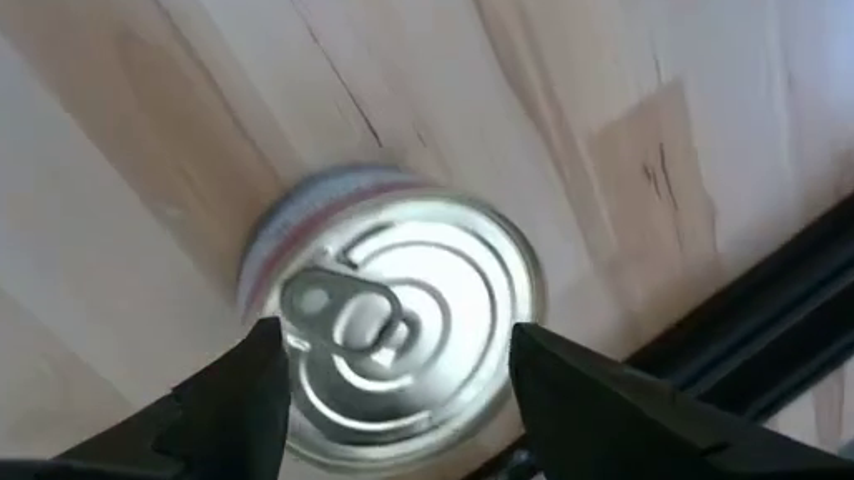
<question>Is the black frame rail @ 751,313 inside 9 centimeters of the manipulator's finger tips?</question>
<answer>no</answer>
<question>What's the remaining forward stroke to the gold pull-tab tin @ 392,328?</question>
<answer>2.9 centimeters</answer>
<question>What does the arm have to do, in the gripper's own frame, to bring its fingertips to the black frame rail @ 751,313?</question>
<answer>right by 16.4 centimeters, then down by 5.1 centimeters, then forward by 11.6 centimeters</answer>
